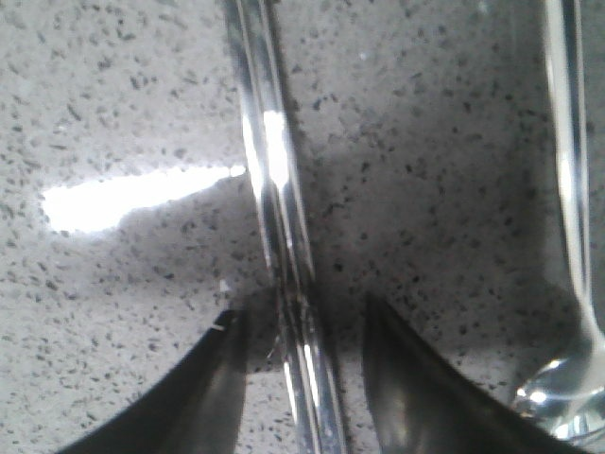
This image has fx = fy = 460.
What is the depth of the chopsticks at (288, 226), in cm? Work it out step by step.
Real span ≈ 1.2 cm
Opposite edges: (260, 231), (306, 223)
Span in the image = √((306 − 260)² + (231 − 223)²) = 47 px
Distance = focal length × real span ÷ span in the image = 460 × 1.2 ÷ 47 = 11.7 cm
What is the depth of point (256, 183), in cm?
11.2
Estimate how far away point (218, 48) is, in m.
0.103
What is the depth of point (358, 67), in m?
0.104
